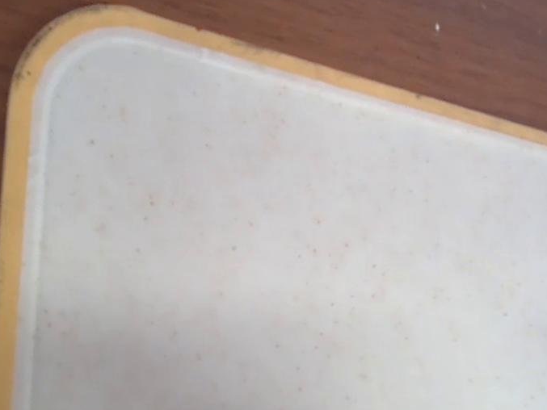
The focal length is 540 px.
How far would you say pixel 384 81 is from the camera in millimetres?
158

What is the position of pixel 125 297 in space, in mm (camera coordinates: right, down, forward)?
(-31, 18, 109)

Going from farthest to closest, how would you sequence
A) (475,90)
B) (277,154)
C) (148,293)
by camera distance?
(475,90), (277,154), (148,293)

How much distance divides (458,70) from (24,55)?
0.117 meters

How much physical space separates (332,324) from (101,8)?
0.084 metres

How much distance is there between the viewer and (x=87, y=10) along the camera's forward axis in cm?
12.6

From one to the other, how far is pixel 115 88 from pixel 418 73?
0.085 meters

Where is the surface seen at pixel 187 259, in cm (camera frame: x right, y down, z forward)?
(-1.9, 1.2, 11.7)

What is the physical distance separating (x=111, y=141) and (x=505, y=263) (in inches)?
4.28

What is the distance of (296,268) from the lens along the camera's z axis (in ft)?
0.418

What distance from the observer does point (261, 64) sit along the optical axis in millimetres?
141

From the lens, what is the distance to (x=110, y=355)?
104mm

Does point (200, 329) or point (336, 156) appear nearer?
point (200, 329)

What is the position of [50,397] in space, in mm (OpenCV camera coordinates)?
(-43, 34, 97)

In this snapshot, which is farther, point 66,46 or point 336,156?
point 336,156

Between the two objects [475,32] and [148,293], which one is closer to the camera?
[148,293]

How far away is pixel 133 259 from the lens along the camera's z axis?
11.2cm

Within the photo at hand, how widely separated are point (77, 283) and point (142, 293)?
1.3 centimetres

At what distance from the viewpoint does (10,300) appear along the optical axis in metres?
0.099

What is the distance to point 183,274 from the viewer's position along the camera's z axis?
0.379 feet

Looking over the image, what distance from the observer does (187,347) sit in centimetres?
11.1

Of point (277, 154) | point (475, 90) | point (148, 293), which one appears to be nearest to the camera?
point (148, 293)

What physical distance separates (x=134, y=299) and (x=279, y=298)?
33mm
